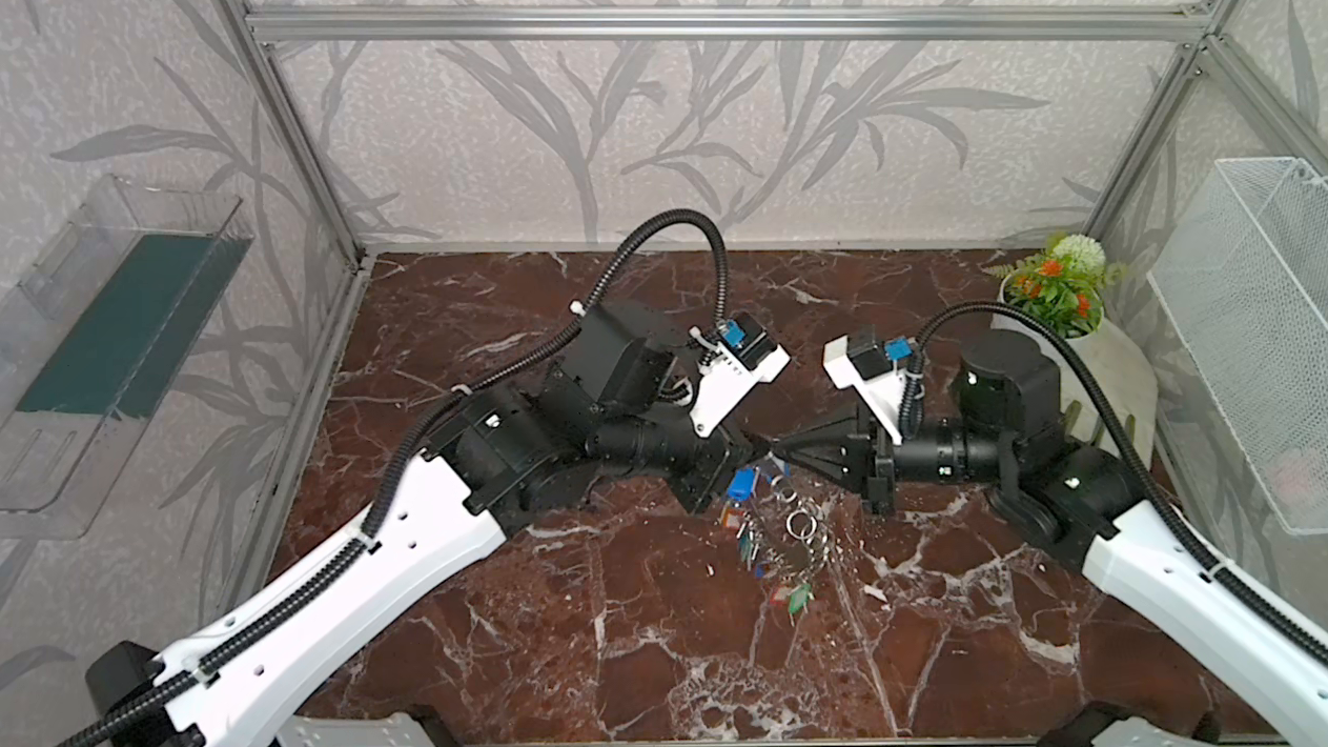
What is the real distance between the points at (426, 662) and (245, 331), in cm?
48.6
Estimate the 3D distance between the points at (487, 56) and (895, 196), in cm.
64.6
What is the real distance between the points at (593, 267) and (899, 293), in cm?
47.9
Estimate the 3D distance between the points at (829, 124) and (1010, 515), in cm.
69.6
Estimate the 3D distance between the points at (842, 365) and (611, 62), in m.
0.62
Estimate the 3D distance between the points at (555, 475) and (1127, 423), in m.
0.86
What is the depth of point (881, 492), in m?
0.62
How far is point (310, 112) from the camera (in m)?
1.08
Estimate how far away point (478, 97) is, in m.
1.07
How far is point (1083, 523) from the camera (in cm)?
52.8
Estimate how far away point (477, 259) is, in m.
1.27
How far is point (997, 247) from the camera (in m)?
1.27
